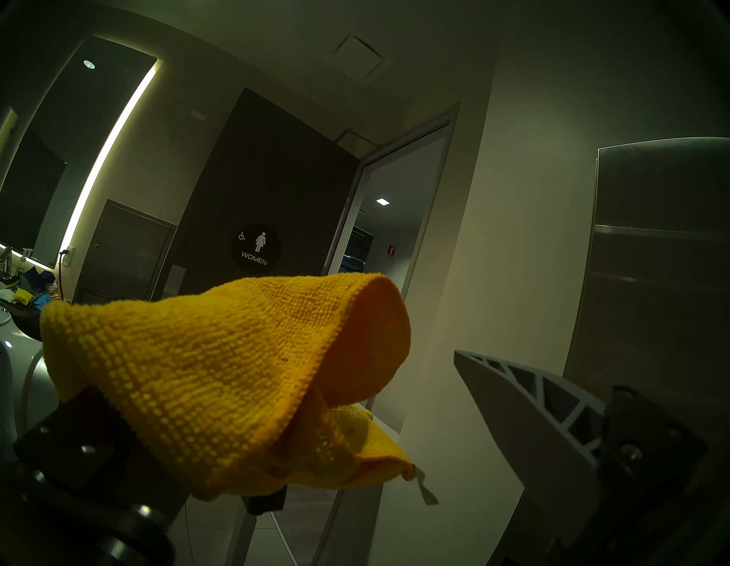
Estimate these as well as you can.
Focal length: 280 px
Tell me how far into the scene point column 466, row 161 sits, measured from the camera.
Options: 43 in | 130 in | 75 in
43 in
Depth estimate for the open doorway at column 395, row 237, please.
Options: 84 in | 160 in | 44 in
160 in
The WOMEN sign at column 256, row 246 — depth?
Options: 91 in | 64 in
64 in
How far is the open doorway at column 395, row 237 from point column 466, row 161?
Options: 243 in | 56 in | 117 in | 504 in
117 in
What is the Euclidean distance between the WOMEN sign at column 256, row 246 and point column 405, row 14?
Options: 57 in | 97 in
57 in
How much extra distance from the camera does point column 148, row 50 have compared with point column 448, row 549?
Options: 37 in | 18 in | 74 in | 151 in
37 in
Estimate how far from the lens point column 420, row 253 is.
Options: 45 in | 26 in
45 in
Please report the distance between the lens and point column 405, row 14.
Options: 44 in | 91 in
44 in
